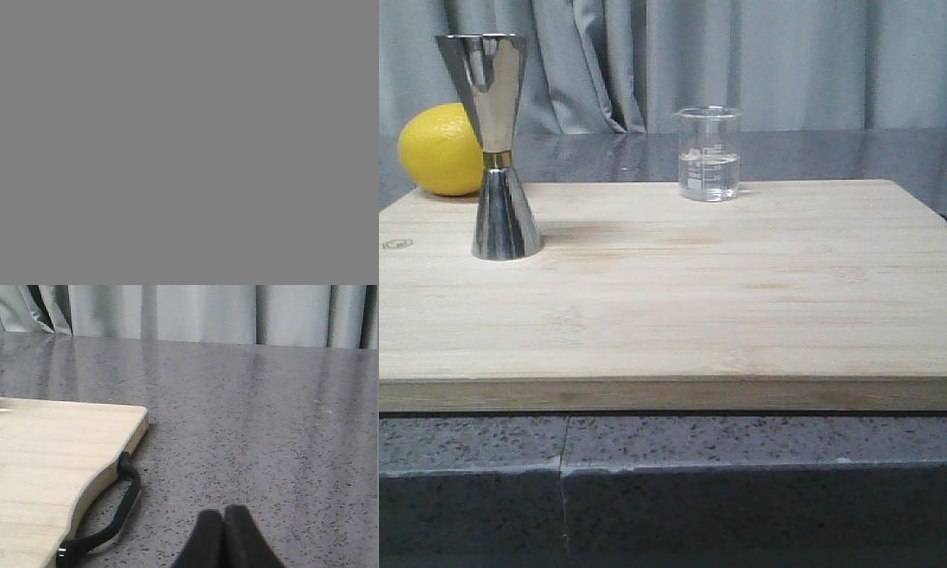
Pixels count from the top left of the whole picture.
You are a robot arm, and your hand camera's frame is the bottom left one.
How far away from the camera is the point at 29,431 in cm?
36.0

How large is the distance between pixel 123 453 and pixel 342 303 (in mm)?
479

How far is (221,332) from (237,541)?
0.640 meters

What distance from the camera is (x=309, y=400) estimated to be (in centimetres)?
47.8

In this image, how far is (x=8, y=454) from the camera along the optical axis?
324 millimetres

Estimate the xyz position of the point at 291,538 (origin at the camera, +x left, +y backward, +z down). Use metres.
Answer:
(-0.061, -0.265, 0.066)

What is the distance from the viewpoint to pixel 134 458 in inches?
14.06

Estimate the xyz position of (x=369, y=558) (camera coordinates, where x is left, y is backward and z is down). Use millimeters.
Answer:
(-101, -247, 74)

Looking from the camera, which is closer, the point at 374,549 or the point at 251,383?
the point at 374,549

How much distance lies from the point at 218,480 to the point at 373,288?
0.488 metres

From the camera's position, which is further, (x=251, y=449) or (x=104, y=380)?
(x=104, y=380)

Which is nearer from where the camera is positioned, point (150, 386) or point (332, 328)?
point (150, 386)

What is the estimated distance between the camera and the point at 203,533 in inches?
3.89

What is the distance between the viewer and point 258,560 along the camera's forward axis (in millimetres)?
87

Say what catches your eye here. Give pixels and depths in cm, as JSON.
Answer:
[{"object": "black strap handle", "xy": [122, 513], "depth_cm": 27.0}]

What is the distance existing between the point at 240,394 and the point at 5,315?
18.05 inches

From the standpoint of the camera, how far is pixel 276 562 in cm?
8.7

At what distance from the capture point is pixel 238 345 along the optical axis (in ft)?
2.290
